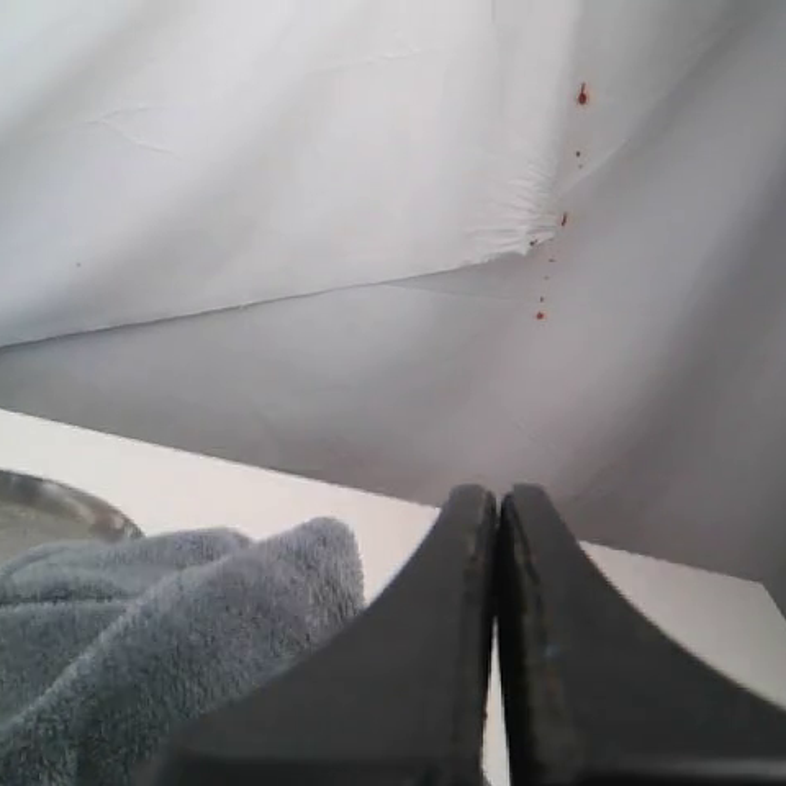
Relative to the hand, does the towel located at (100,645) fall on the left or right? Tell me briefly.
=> Left, judging by the image.
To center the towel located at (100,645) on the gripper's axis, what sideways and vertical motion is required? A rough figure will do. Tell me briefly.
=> Shift 14 cm to the left and 13 cm down.
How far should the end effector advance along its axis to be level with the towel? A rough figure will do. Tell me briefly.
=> Roughly 14 cm ahead of the tips.
